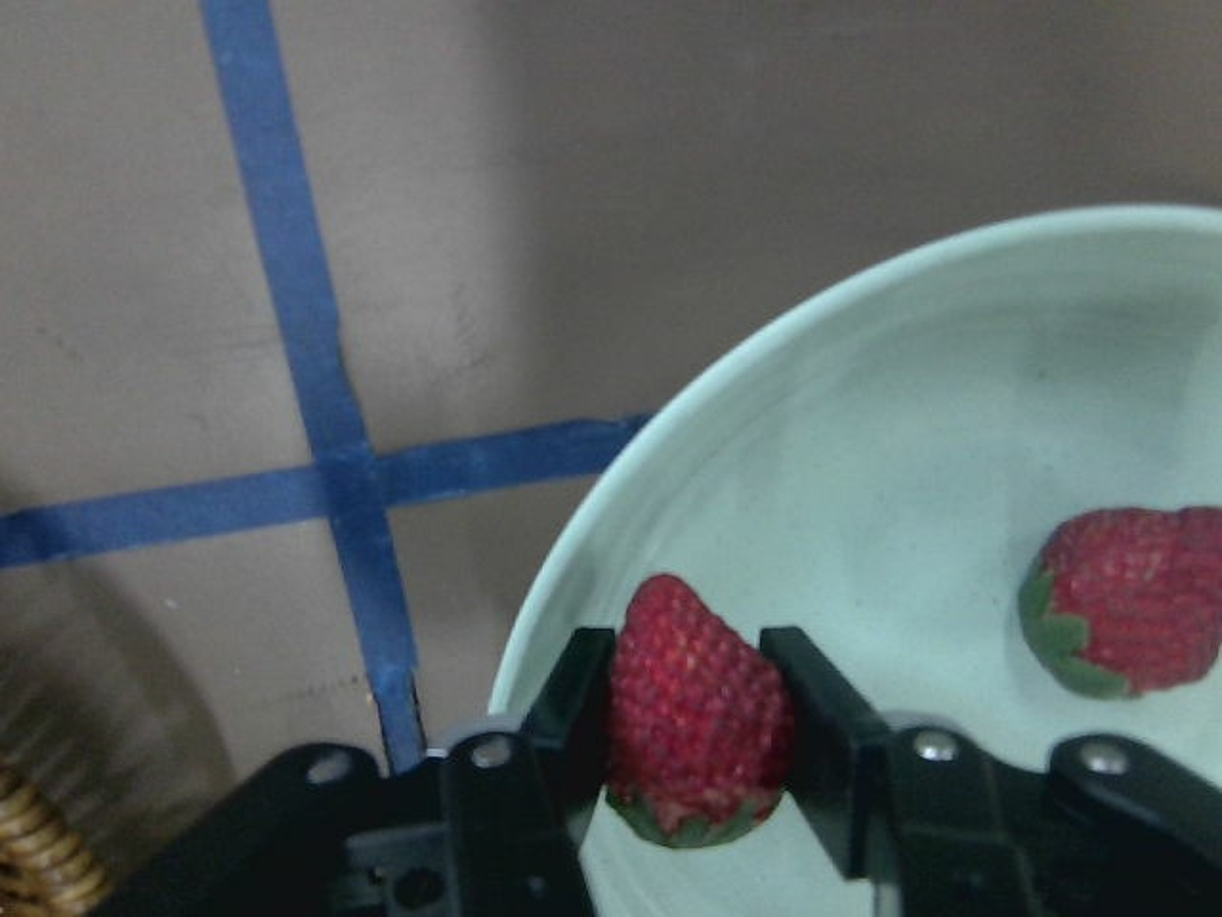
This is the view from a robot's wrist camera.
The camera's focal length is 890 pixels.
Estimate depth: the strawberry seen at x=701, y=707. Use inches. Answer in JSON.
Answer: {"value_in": 4.9}
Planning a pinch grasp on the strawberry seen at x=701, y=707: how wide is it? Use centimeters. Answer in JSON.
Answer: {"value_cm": 2.6}
